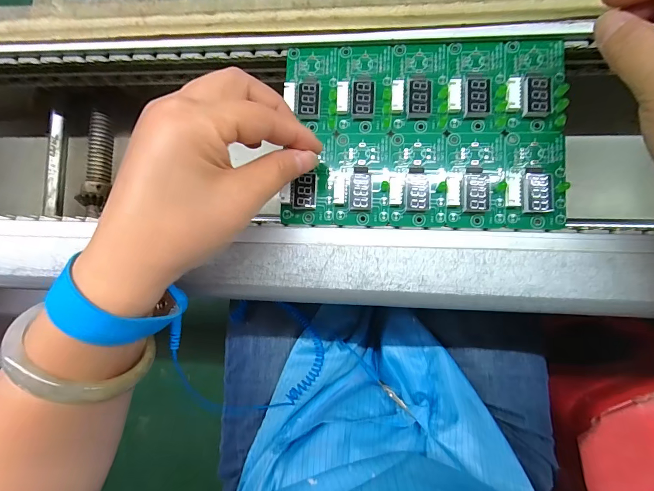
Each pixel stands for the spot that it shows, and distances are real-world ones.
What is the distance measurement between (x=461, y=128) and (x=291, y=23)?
0.135m

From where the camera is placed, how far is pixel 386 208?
231 mm

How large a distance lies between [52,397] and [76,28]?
253mm

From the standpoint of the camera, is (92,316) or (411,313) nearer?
(92,316)

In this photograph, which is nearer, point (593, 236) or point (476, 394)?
point (593, 236)

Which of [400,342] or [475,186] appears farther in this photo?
[400,342]

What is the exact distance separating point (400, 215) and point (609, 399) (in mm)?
494

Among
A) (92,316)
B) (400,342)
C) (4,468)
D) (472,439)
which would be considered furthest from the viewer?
(400,342)

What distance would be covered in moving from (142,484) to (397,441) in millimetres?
1115

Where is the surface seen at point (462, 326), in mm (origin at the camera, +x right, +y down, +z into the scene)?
(148, 89, 378)

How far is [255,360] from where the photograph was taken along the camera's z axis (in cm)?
39.3

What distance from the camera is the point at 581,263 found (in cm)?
20.7

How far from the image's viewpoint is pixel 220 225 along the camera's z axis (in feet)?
0.545

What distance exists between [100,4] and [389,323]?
1.298ft

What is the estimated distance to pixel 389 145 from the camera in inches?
9.22

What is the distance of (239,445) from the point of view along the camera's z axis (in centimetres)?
38.5

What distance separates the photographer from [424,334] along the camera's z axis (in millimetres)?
394

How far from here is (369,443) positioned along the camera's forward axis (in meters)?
0.311

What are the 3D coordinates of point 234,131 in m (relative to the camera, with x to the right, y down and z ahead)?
(-0.044, -0.054, 0.164)

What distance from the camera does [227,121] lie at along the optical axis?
15.8 centimetres

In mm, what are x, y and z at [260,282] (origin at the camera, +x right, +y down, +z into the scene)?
(-43, 24, 226)

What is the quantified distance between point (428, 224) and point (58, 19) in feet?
0.990

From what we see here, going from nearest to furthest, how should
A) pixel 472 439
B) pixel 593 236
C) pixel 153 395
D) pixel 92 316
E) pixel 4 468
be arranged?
pixel 92 316, pixel 4 468, pixel 593 236, pixel 472 439, pixel 153 395
